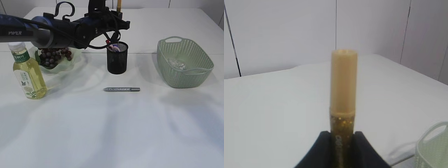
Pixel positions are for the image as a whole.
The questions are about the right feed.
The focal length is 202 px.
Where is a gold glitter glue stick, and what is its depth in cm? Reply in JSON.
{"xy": [343, 82], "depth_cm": 9.7}
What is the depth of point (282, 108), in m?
0.56
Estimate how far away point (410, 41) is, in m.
1.04
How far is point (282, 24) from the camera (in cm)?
75.6
